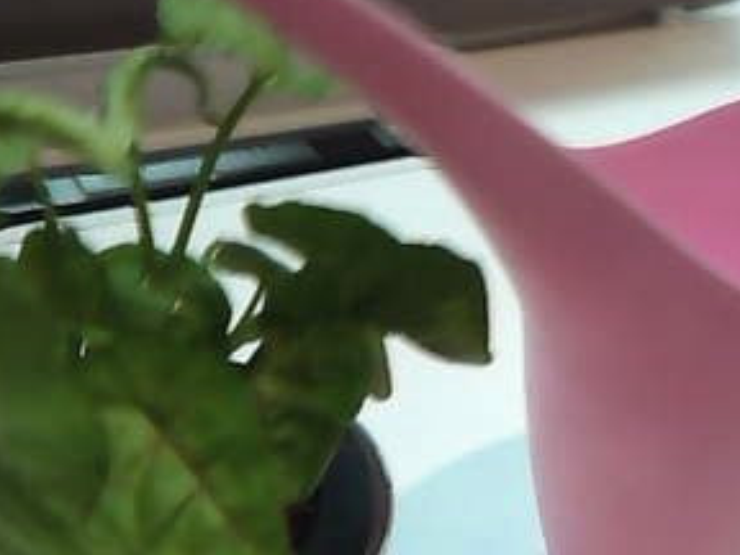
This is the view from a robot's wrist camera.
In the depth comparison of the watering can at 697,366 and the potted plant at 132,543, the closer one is the potted plant.
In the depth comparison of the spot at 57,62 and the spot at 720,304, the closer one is the spot at 720,304.
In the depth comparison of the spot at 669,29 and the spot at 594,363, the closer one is the spot at 594,363.
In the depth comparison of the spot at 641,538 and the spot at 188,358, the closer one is the spot at 188,358.
